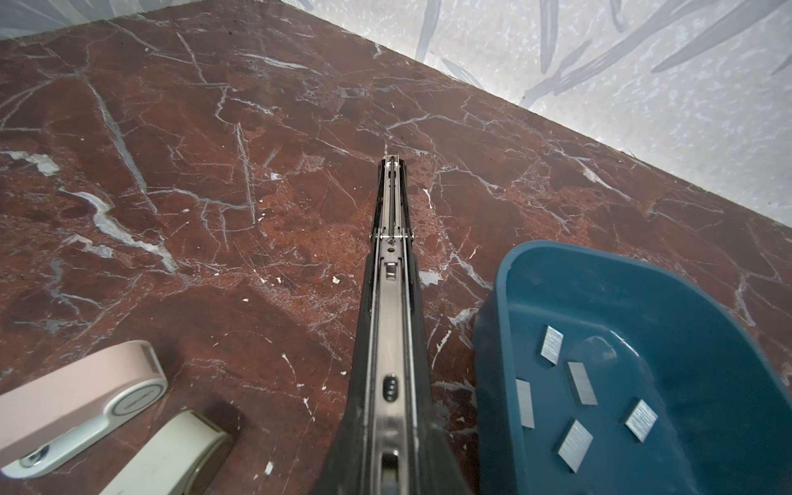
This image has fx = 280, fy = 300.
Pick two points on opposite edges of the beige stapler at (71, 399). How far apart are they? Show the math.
True size ~ 4.1 cm
Edges: (58, 369), (92, 443)
Size in pixels = sqrt((92 - 58)**2 + (443 - 369)**2) = 81 px
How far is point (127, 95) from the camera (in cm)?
30.3
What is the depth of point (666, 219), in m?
0.344
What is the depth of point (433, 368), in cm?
19.4
